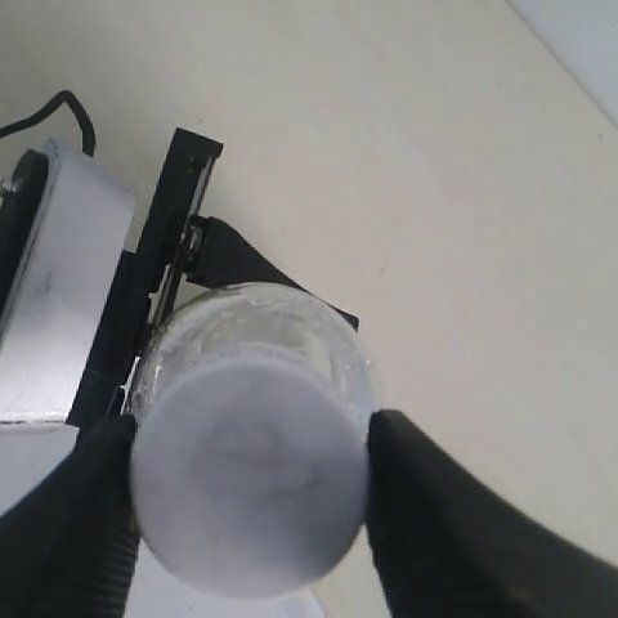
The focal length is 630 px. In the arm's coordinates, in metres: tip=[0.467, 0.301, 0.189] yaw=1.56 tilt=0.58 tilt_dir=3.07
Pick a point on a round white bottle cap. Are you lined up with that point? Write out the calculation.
Round white bottle cap: at (247, 495)
Going straight down, the gripper lands at: (253, 459)
Gap right in the image ≈ -0.002 m
Gap up in the image ≈ -0.004 m
Image right, in the arm's axes = (cos(yaw), sin(yaw)) = (cos(1.56), sin(1.56)) = (0.011, 1.000)
Image up, in the arm's axes = (-sin(yaw), cos(yaw)) = (-1.000, 0.011)
Move = gap right * image right + gap up * image up = -0.002 * (0.011, 1.000) + (-0.004) * (-1.000, 0.011) = (0.004, -0.002) m
Target = tip + move = (0.467, 0.301) + (0.004, -0.002) = (0.471, 0.299) m
Distance to move = sqrt(0.004^2 + (-0.002)^2) = 0.004 m
Lined up (within 0.02 m)? 0.004 < 0.02, so yes
